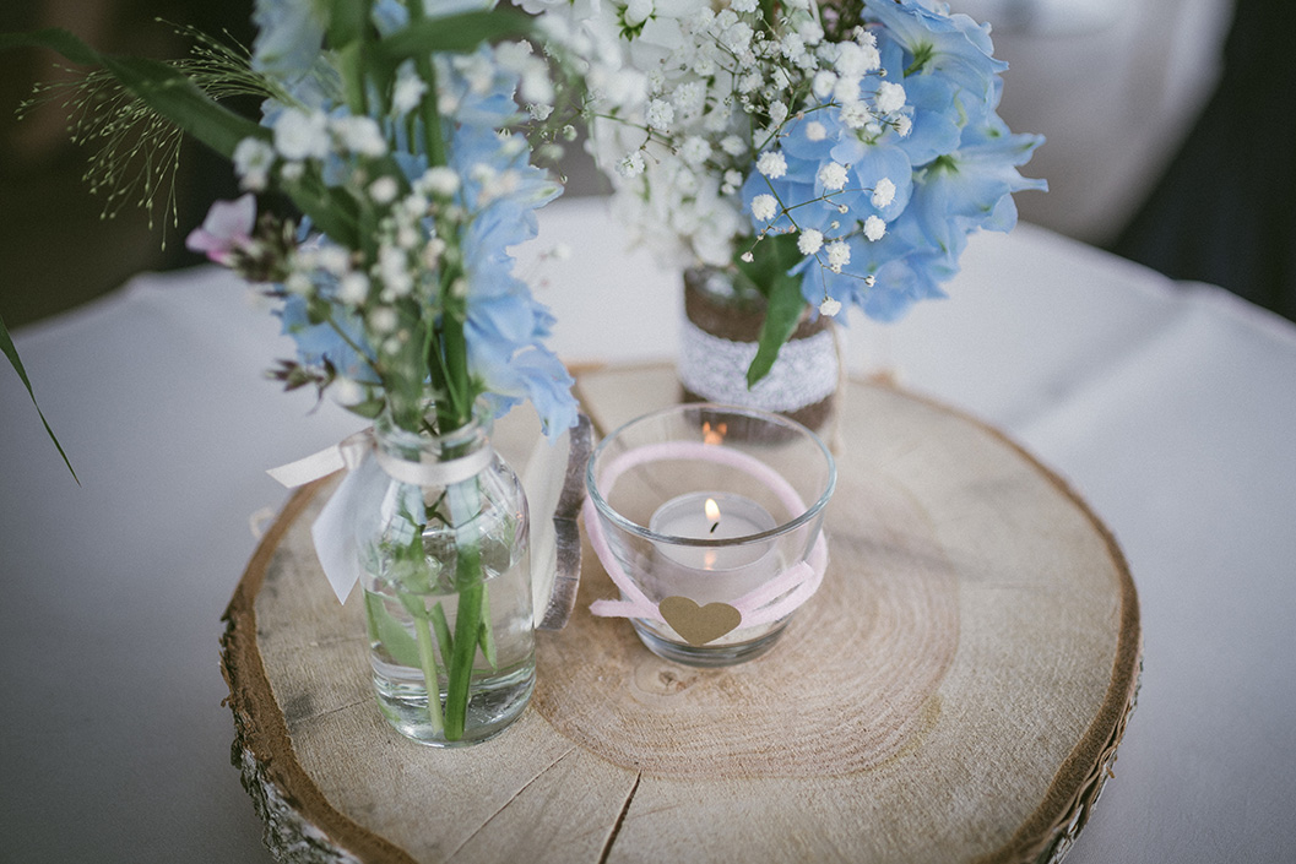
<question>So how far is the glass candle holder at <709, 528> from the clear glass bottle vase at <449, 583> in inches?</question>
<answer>A straight line from the glass candle holder at <709, 528> to the clear glass bottle vase at <449, 583> would be 4.0 inches long.</answer>
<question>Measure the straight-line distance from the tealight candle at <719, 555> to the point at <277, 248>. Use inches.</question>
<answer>Straight-line distance, the tealight candle at <719, 555> to the point at <277, 248>: 6.3 inches.</answer>
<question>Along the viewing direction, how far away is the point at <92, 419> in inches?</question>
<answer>From where the picture was taken, the point at <92, 419> is about 21.9 inches away.</answer>
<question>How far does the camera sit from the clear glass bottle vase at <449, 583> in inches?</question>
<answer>Seen from the camera, the clear glass bottle vase at <449, 583> lies at a depth of 13.3 inches.</answer>
